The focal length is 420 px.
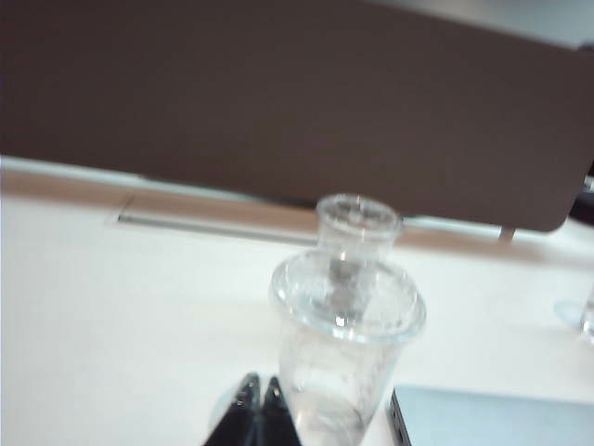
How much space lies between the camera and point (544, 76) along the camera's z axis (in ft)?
2.201

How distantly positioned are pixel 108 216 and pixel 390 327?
0.504 m

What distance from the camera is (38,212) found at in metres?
0.577

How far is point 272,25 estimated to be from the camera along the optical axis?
0.596 m

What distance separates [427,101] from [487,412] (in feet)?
1.559

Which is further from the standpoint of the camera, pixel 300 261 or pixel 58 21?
pixel 58 21

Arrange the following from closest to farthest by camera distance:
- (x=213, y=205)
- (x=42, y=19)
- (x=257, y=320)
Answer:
(x=257, y=320)
(x=42, y=19)
(x=213, y=205)

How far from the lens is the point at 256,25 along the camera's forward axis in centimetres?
59.4

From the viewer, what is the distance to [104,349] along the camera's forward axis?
14.71 inches

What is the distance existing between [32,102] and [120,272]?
1.077ft

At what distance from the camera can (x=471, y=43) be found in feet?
2.083

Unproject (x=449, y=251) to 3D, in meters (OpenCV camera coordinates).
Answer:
(0.248, 0.047, 0.724)

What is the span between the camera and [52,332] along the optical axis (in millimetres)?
381

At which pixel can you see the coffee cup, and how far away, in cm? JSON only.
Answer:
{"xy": [345, 325], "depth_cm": 22.2}

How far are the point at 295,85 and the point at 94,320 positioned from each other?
1.399ft

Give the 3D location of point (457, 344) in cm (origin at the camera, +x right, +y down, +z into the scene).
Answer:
(17.3, 13.7, 48.1)

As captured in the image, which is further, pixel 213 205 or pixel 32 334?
pixel 213 205

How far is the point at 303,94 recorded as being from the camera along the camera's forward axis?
0.649m
